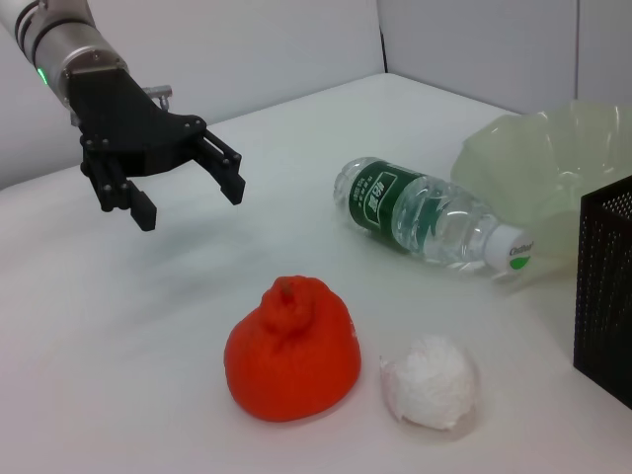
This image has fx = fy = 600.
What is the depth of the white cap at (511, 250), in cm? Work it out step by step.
Real span ≈ 3.0 cm
Opposite edges: (486, 244), (530, 256)
Span in the image = √((530 − 486)² + (256 − 244)²) = 46 px
Distance = focal length × real span / span in the image = 600 × 3.0 / 46 = 39.1 cm
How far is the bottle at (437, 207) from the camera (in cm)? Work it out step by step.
Real span ≈ 5.9 cm
Opposite edges: (417, 253), (449, 183)
Span in the image = √((449 − 417)² + (253 − 183)²) = 77 px
Distance = focal length × real span / span in the image = 600 × 5.9 / 77 = 46.0 cm
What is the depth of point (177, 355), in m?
0.425
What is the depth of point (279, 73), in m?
0.894
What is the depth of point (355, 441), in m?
0.331
